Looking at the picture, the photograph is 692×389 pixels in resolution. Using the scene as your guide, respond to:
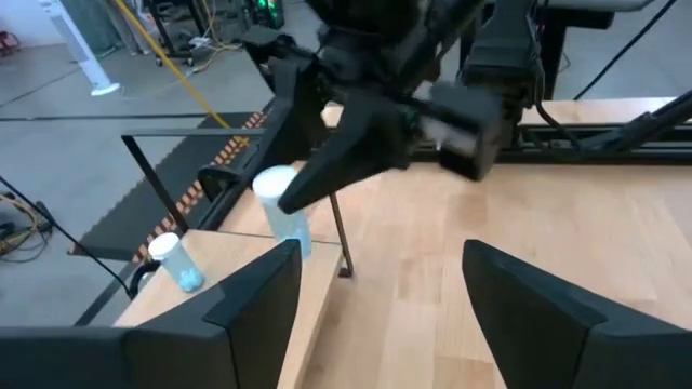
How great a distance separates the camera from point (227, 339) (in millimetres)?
58

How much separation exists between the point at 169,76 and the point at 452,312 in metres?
4.153

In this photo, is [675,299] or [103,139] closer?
[675,299]

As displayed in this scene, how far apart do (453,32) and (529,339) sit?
0.202 meters

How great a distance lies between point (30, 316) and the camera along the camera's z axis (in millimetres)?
1520

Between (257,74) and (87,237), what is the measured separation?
6.721ft

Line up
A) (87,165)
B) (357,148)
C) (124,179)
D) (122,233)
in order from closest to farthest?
(357,148) < (122,233) < (124,179) < (87,165)

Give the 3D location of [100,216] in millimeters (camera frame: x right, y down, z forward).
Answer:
(-1431, 107, 1995)

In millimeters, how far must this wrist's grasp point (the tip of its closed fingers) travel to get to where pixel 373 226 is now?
323

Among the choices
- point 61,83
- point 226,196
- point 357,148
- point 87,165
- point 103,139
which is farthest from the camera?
point 61,83

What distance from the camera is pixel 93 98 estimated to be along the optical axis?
11.623ft

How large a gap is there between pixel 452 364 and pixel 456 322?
4.0 centimetres

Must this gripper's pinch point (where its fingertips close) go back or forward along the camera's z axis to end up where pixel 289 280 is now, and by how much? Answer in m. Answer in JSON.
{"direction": "back", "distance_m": 0.018}

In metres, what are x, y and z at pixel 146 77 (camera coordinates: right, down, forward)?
(-2.219, -1.326, 3.807)

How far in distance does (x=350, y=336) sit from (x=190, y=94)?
3.397 metres

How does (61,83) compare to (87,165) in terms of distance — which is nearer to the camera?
(87,165)

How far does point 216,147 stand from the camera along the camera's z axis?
2.361 meters

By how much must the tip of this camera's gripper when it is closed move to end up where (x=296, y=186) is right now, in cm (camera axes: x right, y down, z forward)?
(-3.8, -2.5, 8.0)

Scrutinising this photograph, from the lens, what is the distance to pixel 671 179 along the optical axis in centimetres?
40.6

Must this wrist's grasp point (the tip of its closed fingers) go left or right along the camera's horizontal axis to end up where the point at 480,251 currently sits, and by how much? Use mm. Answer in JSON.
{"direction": "right", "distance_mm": 26}

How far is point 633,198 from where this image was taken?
39.6cm

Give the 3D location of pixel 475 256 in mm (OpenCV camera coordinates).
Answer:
(35, 16, 98)

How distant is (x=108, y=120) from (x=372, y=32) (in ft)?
11.939

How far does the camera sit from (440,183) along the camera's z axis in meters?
0.470

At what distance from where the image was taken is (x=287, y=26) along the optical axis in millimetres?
4119

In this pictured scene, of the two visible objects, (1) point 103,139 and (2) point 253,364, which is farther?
(1) point 103,139

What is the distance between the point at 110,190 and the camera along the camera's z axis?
86.02 inches
